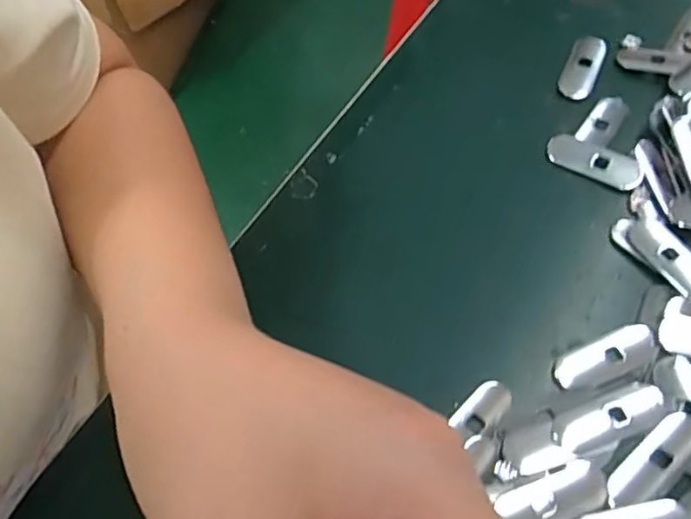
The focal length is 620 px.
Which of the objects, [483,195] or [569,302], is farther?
[483,195]

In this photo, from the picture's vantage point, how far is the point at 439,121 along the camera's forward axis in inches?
14.42

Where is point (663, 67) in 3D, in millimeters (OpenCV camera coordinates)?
(188, -114, 365)

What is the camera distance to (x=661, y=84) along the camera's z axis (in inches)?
14.14

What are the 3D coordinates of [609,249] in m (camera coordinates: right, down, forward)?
(0.135, -0.005, 0.315)

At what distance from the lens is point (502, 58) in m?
0.382

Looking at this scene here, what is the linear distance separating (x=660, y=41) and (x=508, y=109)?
103mm

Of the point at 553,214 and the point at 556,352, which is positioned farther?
the point at 553,214

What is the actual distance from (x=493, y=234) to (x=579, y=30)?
155 millimetres

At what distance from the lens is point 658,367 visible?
0.923 feet

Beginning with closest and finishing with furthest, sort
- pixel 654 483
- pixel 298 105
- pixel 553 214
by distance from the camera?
pixel 654 483 < pixel 553 214 < pixel 298 105

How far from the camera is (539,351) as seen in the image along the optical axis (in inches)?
11.83

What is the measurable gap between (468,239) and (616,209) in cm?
7.8

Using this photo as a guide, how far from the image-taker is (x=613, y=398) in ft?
0.904

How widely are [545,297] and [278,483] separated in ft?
0.724

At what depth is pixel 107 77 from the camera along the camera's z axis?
287 millimetres

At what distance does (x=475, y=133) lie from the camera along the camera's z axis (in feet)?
1.182

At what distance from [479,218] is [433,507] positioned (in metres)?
0.237

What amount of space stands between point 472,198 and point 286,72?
3.868 ft

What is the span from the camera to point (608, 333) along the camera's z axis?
0.965 feet

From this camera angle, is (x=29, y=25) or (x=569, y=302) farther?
(x=569, y=302)

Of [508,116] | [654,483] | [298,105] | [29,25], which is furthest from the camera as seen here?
[298,105]

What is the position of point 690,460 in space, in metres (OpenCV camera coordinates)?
(0.146, 0.085, 0.261)
